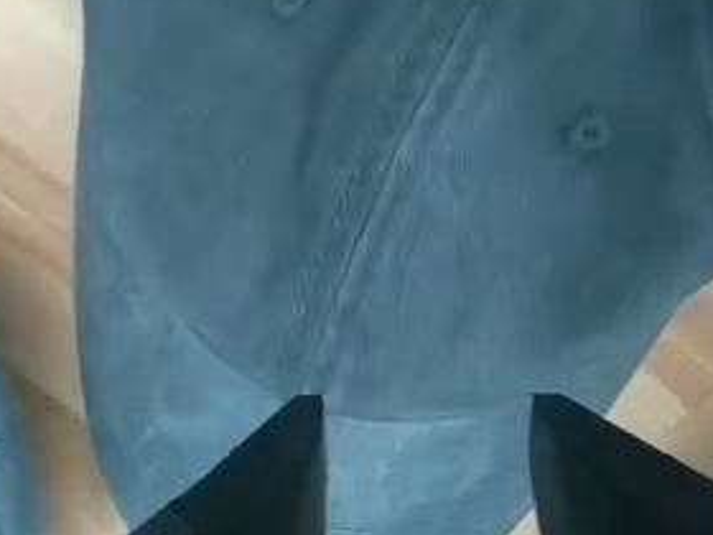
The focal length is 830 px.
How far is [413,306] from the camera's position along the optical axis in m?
0.16

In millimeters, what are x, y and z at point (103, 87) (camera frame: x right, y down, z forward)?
(-52, -37, 172)

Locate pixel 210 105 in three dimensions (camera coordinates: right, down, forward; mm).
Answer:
(-29, -32, 164)

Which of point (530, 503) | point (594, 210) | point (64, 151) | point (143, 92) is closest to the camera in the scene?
point (594, 210)

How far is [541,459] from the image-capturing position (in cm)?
10.1

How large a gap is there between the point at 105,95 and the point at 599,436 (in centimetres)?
12.5

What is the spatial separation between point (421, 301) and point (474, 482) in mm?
55

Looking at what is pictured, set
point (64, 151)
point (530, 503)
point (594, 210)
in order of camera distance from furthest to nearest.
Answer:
1. point (64, 151)
2. point (530, 503)
3. point (594, 210)

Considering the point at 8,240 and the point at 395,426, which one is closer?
the point at 395,426

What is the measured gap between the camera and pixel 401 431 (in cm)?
17.6

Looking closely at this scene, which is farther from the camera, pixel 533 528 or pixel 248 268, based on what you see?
pixel 533 528

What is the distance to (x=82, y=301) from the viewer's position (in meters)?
0.20

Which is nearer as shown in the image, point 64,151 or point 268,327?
point 268,327

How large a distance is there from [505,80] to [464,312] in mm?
43

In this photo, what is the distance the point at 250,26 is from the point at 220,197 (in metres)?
0.03

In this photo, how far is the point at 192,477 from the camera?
19.8cm

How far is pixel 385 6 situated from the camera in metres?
0.15

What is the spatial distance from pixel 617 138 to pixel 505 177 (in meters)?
0.02

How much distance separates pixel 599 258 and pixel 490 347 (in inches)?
1.06

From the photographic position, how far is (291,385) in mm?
174

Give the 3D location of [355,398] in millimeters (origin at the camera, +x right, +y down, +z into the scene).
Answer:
(0, 27, 169)

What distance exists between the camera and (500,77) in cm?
14.7

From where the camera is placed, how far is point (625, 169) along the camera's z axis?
142 millimetres
